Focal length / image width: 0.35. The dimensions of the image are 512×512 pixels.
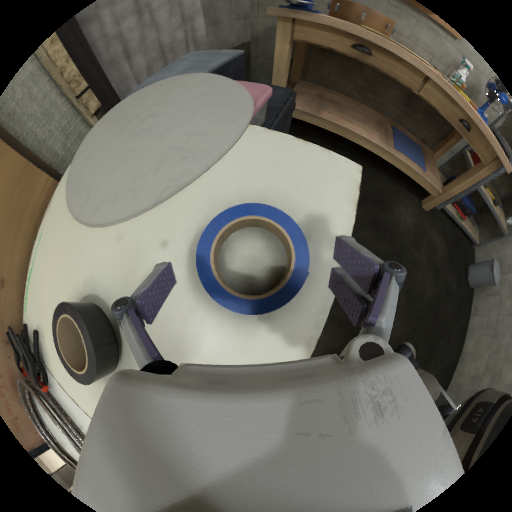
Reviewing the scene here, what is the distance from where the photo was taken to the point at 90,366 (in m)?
0.123

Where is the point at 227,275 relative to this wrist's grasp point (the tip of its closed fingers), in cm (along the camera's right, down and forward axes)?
(-2.9, 1.2, 6.4)

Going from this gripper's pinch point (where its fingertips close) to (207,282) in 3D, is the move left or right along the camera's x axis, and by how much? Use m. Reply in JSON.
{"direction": "left", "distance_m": 0.044}

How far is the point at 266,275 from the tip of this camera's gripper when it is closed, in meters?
0.067

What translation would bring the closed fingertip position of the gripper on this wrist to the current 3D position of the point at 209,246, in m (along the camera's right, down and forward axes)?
(-0.044, -0.018, 0.044)

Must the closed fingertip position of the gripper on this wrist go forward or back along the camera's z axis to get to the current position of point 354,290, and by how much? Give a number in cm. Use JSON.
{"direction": "back", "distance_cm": 2.7}

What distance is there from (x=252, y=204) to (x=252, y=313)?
0.356 ft

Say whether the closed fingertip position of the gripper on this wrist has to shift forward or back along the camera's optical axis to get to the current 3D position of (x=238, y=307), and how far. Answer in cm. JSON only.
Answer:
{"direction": "forward", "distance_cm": 3.4}

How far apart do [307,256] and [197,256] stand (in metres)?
0.108

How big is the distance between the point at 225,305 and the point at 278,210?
108mm

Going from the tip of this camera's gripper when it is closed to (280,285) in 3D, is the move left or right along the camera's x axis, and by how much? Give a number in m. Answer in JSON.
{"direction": "right", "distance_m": 0.025}

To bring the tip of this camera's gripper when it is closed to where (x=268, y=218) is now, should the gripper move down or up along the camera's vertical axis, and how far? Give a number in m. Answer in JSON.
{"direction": "up", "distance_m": 0.047}

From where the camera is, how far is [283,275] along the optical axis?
19.5cm

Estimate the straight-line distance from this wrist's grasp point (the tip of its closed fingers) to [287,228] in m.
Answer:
0.069

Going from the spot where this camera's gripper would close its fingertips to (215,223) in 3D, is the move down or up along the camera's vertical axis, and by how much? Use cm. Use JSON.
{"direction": "up", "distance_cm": 4.2}

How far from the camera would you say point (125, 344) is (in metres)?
0.175

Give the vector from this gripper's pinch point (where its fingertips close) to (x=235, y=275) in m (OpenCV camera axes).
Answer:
(-0.020, 0.012, 0.064)

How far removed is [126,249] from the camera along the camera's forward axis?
0.198 m

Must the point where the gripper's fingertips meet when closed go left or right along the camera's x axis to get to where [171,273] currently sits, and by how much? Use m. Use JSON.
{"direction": "left", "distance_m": 0.060}

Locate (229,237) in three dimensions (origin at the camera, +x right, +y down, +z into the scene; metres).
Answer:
(-0.030, -0.021, 0.202)
